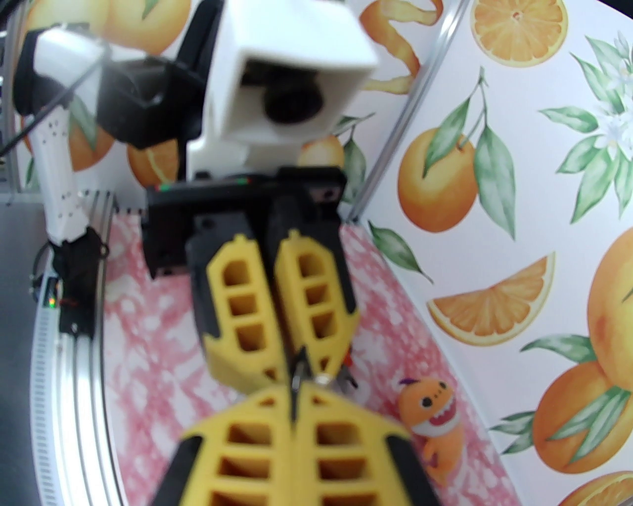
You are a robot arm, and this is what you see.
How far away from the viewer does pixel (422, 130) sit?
818mm
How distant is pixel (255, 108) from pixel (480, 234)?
713mm
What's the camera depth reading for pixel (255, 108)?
89mm
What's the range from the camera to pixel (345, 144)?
874mm
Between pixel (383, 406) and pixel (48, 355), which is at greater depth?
pixel (383, 406)
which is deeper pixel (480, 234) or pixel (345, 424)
pixel (480, 234)
